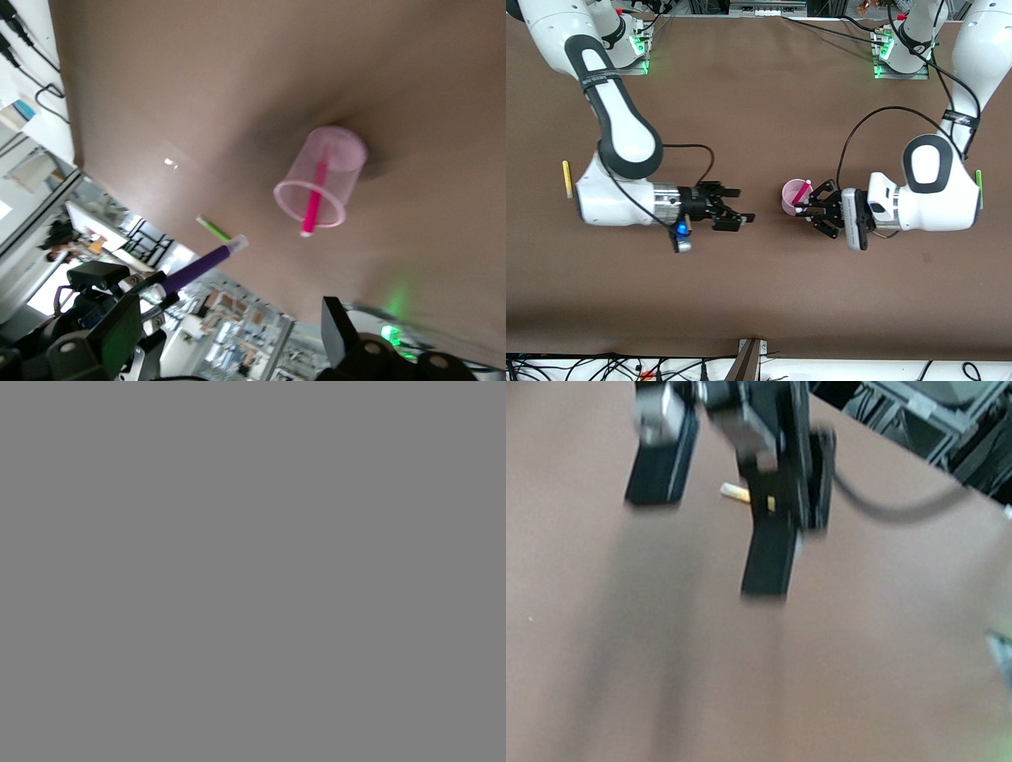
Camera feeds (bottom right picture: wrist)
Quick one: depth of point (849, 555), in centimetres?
94.9 centimetres
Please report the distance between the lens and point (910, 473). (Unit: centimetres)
137.7 centimetres
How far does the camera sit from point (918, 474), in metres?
1.393 metres
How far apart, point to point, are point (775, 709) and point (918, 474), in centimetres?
90.2 centimetres
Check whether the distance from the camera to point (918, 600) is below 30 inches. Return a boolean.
false
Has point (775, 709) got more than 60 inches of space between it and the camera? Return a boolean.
false
